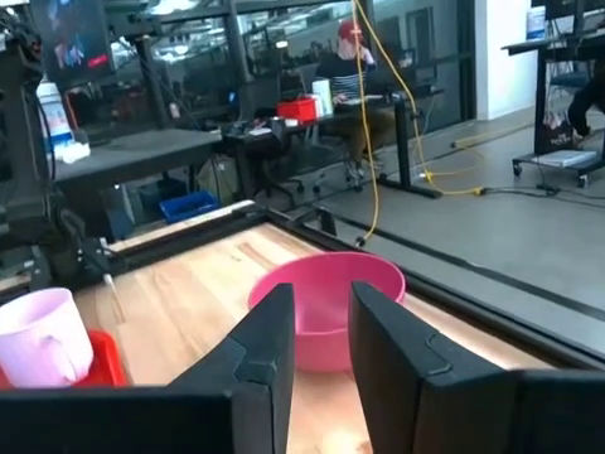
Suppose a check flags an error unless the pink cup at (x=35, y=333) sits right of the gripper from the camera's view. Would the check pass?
no
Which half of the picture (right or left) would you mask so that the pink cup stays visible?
right
